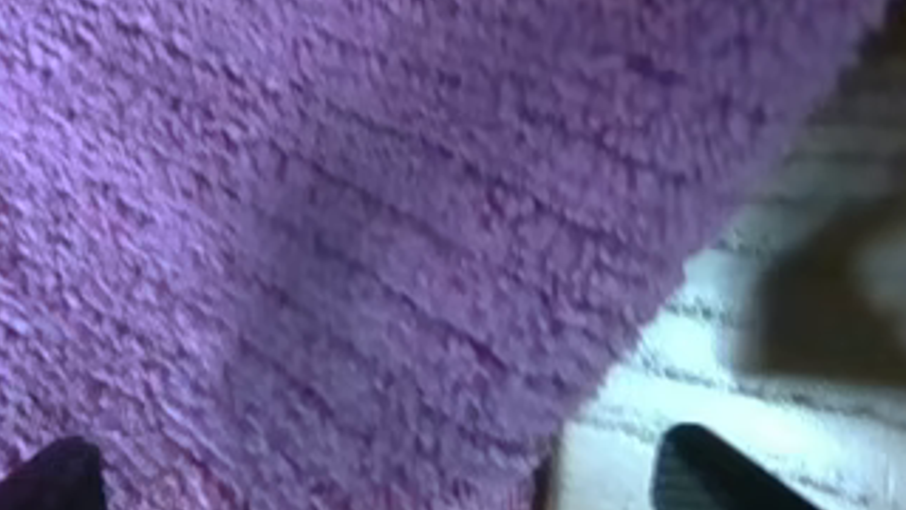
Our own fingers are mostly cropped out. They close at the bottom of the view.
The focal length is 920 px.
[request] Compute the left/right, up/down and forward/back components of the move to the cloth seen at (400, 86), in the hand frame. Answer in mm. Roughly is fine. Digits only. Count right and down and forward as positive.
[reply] [4, -38, 22]
